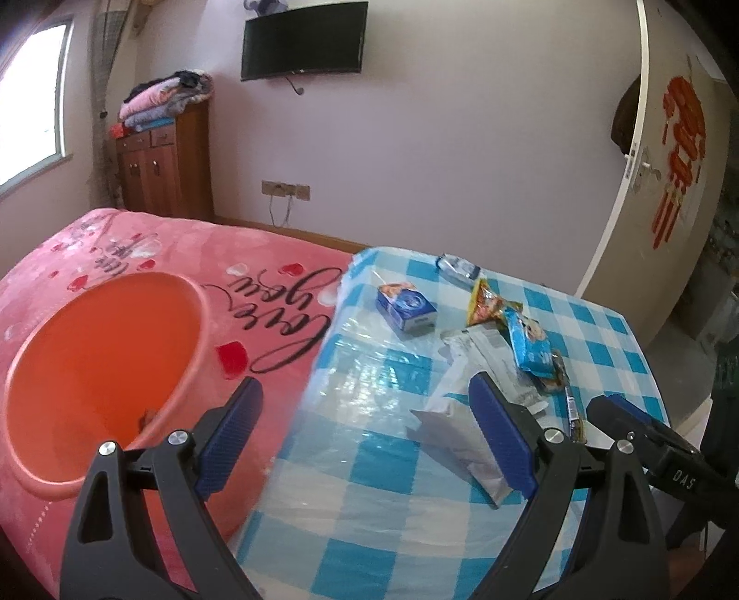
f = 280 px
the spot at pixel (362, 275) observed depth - 0.456m.
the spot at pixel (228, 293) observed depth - 0.544m.
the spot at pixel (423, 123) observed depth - 1.164m.
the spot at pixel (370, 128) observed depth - 1.251m.
